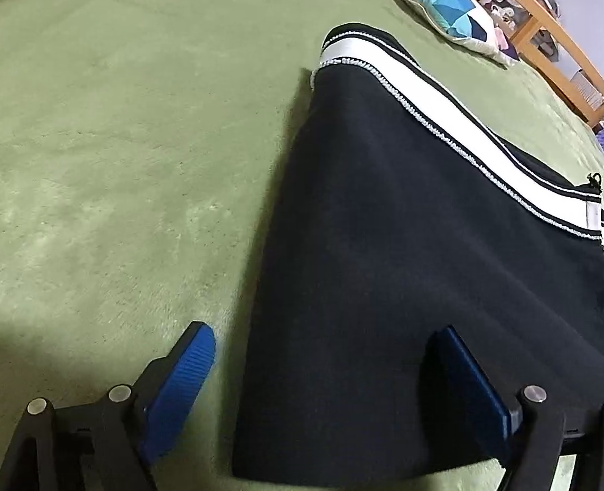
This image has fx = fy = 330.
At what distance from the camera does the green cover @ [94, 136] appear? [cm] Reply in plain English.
That's 12.8 centimeters.
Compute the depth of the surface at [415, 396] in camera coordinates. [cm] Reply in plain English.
Close to 10.2 centimeters.
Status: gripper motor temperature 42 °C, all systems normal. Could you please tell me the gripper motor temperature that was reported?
The reported gripper motor temperature is 42 °C.
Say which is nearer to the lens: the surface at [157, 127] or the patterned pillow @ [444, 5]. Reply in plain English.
The surface at [157, 127] is nearer.
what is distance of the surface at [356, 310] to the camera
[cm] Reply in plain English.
Its depth is about 11.1 centimeters.
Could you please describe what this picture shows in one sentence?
A black fabric item with a white stripe along one edge lies on a soft green surface in front of a two-fingered gripper, with a patterned cushion and a wooden frame in the background.
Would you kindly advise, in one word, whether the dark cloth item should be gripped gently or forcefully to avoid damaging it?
Gently
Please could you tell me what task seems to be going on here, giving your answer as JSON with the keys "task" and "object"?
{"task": "handling or folding fabric", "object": "black cloth item with a white stripe"}
